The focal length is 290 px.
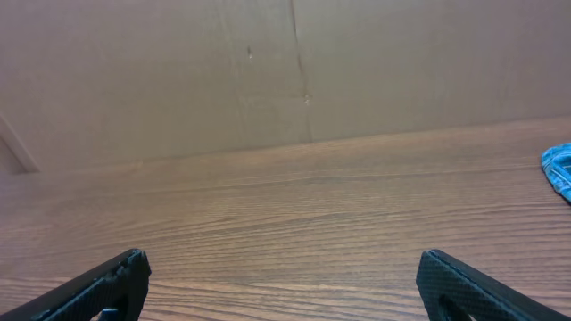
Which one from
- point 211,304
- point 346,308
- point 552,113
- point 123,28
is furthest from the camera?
point 123,28

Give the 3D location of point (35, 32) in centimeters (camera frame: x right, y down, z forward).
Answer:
(-55.7, -28.6, 64.6)

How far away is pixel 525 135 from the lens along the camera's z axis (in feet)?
1.61

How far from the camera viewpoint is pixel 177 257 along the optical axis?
38.9cm

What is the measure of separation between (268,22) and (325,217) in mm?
382

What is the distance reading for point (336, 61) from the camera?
56.0cm

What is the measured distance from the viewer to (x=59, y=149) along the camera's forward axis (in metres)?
0.80

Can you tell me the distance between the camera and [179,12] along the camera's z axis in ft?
1.87

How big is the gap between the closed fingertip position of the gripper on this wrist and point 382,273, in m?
0.25

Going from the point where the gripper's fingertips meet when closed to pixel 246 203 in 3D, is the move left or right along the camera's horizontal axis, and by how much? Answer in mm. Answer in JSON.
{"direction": "left", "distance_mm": 59}

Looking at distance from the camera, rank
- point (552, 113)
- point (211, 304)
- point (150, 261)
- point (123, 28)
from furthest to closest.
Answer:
point (123, 28) > point (552, 113) > point (150, 261) > point (211, 304)

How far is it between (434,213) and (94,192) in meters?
0.68

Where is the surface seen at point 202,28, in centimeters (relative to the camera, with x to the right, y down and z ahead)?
(-16.2, -26.2, 57.8)

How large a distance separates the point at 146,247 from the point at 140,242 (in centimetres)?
2.2

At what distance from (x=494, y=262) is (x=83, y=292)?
34.8cm

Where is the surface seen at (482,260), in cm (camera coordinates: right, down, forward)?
(20.2, 10.3, 29.1)

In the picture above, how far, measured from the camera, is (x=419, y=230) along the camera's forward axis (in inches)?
13.61

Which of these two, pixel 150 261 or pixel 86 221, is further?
pixel 86 221

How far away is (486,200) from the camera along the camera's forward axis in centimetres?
37.1

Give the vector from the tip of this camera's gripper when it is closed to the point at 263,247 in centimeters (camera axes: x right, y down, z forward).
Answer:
(-2.5, 7.9, 27.9)

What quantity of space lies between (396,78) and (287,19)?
23.6 cm

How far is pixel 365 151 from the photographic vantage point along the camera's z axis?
0.56 meters

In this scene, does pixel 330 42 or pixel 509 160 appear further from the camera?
pixel 330 42

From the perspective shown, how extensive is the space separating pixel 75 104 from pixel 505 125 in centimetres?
95.8

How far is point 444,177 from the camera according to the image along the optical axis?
43.0 centimetres

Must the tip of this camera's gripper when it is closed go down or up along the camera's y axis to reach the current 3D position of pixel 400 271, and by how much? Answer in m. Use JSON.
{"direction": "down", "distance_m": 0.082}

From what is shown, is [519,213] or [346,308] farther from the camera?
[519,213]
